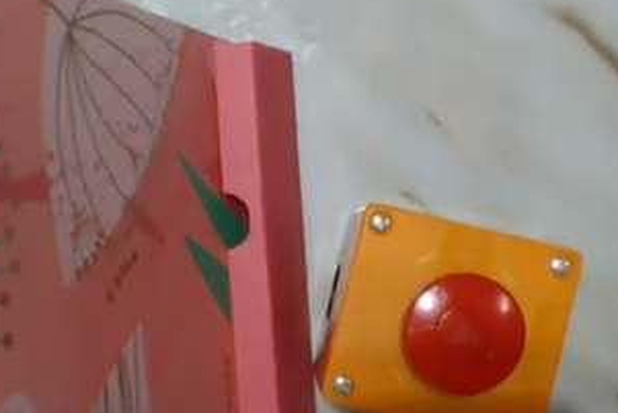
The span of the button seen at <467, 331> from edge to edge is 3.8 centimetres.
The photo places the button seen at <467, 331> at a depth of 30.3 centimetres.
